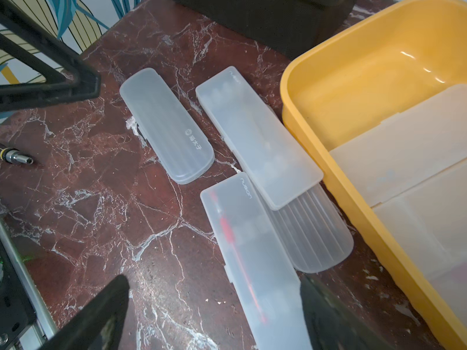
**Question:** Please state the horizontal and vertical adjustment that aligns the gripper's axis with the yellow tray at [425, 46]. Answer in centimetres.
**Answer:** right by 29.5 cm, then up by 11.2 cm

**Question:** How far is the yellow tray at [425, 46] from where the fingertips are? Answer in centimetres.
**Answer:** 40.9 cm

